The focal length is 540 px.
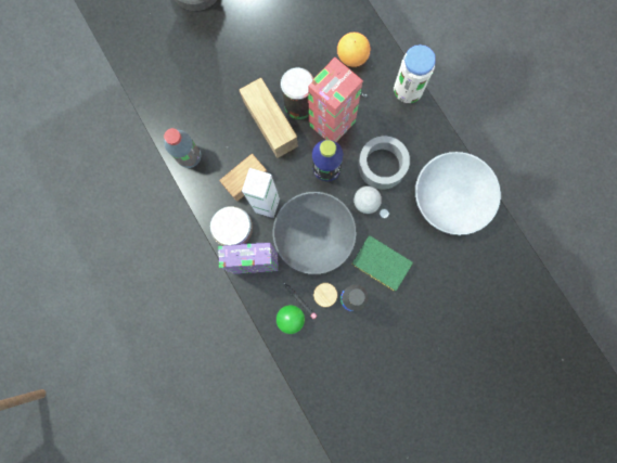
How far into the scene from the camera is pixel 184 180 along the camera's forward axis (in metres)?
1.17

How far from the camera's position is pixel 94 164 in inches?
73.53

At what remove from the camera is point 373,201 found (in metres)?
1.10

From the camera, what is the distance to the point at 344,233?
1124 mm

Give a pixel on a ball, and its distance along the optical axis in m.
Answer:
[290, 319], 1.063 m

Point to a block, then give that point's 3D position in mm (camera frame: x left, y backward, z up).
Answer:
(240,175), at (142, -1121, 117)

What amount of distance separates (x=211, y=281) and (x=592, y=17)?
1.64 meters

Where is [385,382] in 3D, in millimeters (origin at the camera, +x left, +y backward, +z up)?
(-156, -1097, -305)

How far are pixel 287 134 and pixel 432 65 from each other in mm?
317

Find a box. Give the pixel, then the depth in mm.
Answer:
(261, 193), 951 mm

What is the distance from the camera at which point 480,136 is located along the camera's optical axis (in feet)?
6.08

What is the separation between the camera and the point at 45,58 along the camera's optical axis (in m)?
1.93

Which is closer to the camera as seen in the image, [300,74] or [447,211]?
[300,74]

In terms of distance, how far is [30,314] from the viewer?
5.886 feet

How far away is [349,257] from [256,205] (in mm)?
230

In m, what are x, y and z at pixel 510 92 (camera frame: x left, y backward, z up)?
(-0.709, -1.874, 0.487)

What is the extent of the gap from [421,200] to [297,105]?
1.059 feet

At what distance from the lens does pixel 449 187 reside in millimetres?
1150
